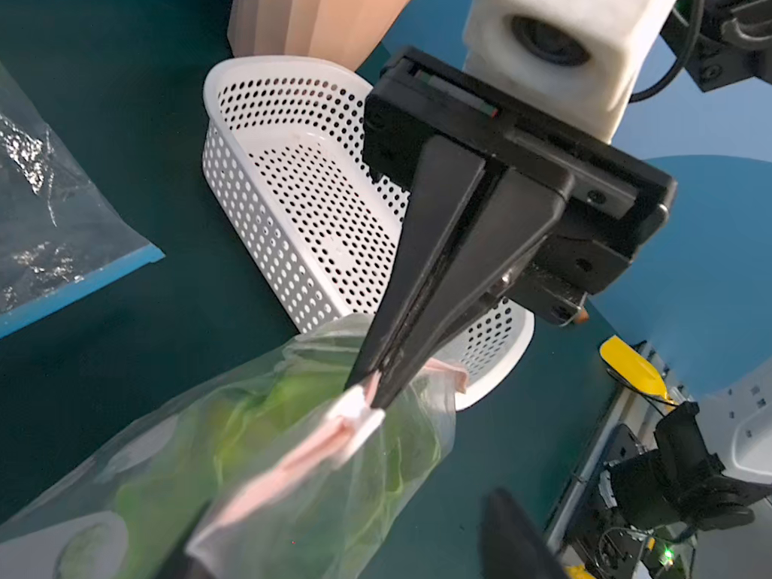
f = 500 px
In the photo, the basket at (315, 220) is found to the left of the gripper.
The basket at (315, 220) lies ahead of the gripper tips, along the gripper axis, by fifteen inches.
